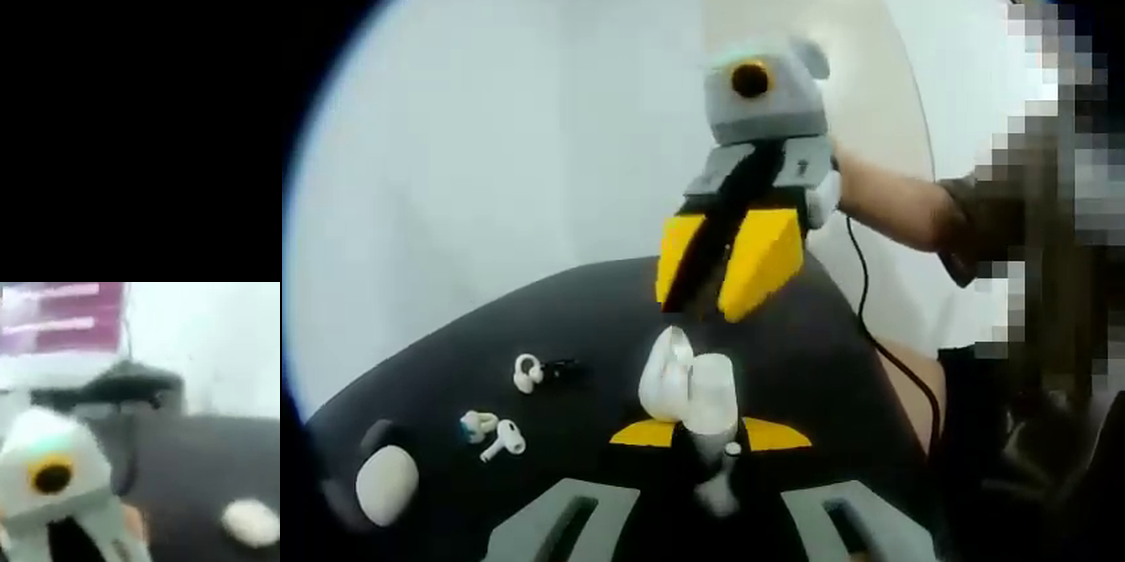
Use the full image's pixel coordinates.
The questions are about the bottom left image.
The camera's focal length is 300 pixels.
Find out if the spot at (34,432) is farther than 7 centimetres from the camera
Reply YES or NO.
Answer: YES
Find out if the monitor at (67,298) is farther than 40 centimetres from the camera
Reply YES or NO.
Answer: YES
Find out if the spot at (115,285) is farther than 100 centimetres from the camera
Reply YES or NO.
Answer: NO
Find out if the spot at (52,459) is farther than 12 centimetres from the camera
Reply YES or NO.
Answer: YES
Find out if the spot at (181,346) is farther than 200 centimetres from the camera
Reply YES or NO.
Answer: NO
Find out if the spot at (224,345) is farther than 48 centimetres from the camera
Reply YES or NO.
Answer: YES
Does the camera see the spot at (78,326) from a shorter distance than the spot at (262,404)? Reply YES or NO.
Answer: YES
